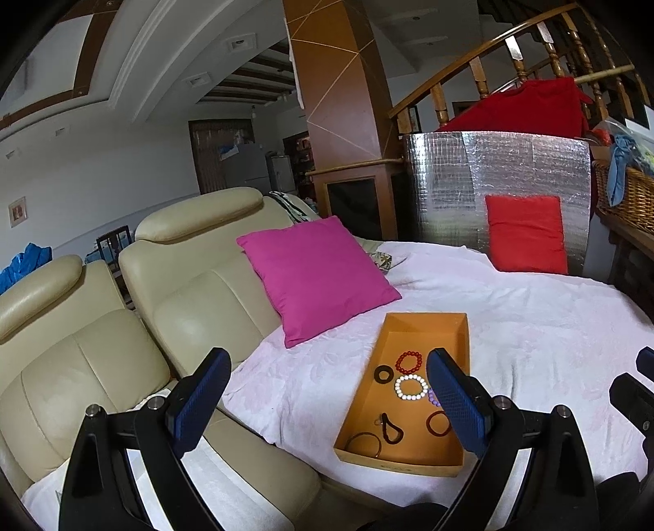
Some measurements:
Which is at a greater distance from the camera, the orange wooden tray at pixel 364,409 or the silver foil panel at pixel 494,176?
The silver foil panel, I'd say.
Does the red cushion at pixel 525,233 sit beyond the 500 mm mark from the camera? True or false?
true
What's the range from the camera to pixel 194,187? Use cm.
Maybe 370.3 cm.
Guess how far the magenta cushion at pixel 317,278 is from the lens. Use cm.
Approximately 69.6 cm.
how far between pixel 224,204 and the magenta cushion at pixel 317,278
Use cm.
44.2 cm or so.
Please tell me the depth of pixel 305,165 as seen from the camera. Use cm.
Roughly 481.9 cm.
